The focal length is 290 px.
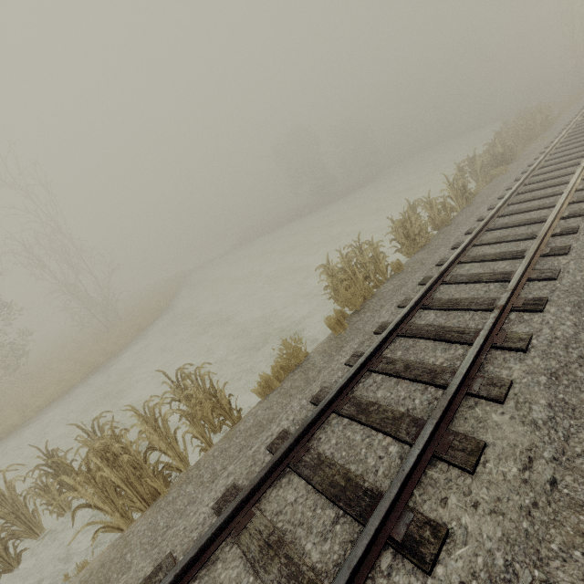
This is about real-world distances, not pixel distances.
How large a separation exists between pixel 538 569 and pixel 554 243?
6.11 metres

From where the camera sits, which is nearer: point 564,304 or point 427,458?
point 427,458

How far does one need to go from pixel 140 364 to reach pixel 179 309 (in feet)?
25.2

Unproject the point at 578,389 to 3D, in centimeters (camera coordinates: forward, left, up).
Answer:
(337, -332, -112)

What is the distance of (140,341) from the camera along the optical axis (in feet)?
57.0

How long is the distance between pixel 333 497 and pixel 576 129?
67.8 ft

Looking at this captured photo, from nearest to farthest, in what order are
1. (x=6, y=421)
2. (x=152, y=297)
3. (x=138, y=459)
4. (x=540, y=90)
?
1. (x=138, y=459)
2. (x=6, y=421)
3. (x=152, y=297)
4. (x=540, y=90)

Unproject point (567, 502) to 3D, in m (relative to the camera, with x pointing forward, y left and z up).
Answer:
(2.57, -2.42, -1.85)

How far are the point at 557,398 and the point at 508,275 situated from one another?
10.0 ft

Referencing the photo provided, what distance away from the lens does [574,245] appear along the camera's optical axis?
5.73 meters

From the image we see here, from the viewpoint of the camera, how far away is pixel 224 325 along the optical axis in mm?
13750

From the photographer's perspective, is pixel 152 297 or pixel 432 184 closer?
pixel 432 184

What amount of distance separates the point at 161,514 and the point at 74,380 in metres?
14.1

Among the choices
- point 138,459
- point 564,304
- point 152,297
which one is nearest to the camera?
point 564,304

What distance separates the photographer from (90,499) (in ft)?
14.6

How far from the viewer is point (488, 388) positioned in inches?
144

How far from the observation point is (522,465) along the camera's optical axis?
112 inches

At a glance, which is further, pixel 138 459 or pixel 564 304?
pixel 138 459

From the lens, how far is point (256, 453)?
4434mm

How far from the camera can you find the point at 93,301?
22.9 m
